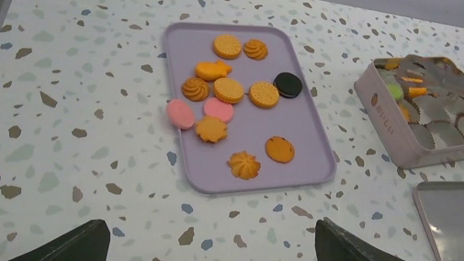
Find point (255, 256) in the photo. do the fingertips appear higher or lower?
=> The fingertips are higher in the photo.
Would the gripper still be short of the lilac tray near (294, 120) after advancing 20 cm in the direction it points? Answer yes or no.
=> Yes
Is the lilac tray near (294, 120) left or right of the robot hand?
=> I'm going with right.
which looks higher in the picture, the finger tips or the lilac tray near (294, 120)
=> The lilac tray near (294, 120) is higher in the picture.
